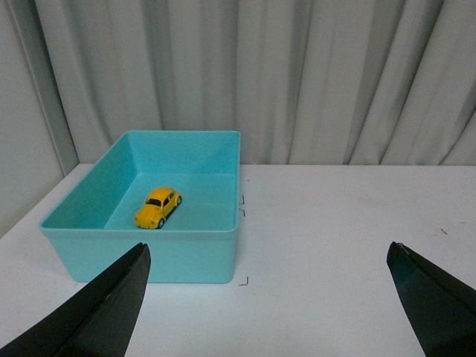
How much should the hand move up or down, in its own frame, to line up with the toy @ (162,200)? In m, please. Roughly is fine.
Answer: down by 0.20 m
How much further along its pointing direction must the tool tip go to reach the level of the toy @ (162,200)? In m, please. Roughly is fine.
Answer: about 0.33 m
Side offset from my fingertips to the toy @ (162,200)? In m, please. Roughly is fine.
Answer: left by 0.13 m
